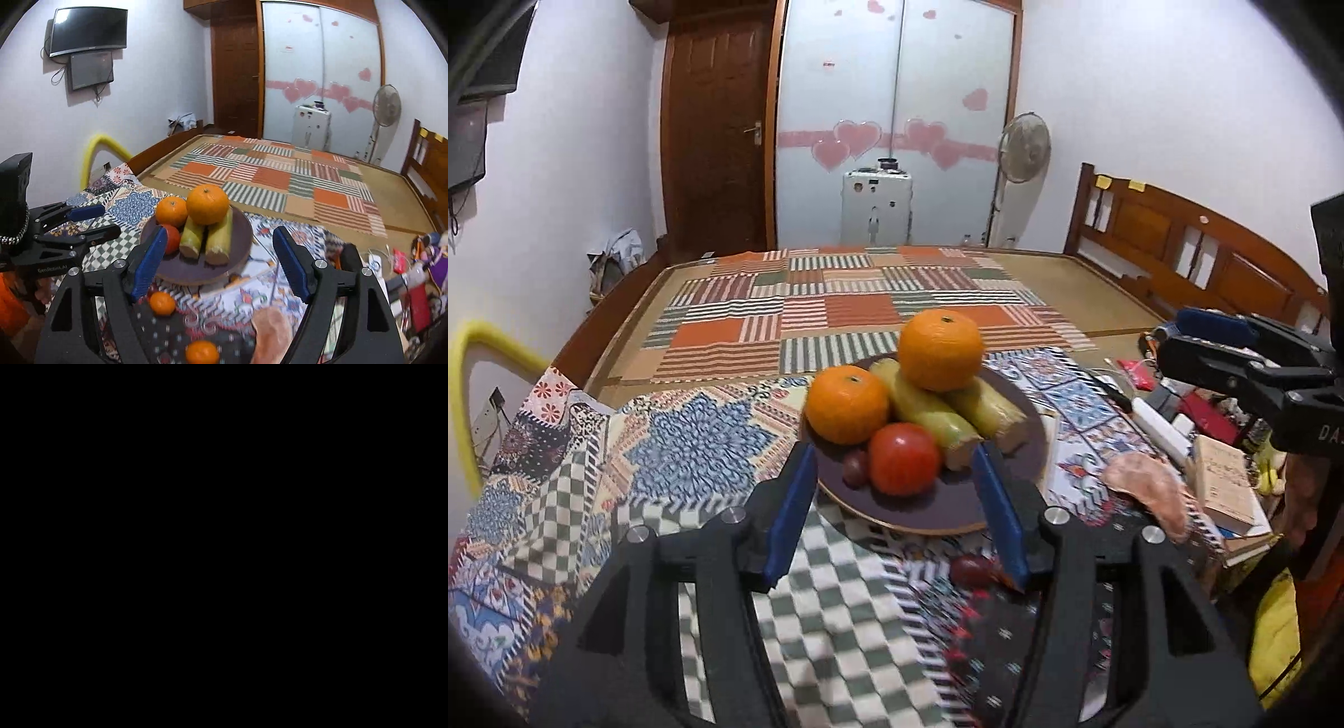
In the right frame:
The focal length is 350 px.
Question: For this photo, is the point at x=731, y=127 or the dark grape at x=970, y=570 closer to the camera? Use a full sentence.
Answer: In the comparison between the point at x=731, y=127 and the dark grape at x=970, y=570, the closer to the camera is the dark grape at x=970, y=570.

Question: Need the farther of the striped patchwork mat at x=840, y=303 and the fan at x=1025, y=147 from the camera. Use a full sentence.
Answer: Of the pair the striped patchwork mat at x=840, y=303 and the fan at x=1025, y=147, the one farther out is the fan.

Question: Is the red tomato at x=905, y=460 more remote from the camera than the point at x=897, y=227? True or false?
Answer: False

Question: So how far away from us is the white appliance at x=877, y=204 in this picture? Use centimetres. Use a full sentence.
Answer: Relative to the camera, the white appliance at x=877, y=204 sits at a depth of 165.0cm.

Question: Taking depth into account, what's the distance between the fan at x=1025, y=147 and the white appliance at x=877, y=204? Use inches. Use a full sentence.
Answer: The 3D distance between the fan at x=1025, y=147 and the white appliance at x=877, y=204 comes to 34.3in.

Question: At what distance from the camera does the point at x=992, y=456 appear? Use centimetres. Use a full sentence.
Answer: In camera coordinates, the point at x=992, y=456 has a depth of 10.5cm.

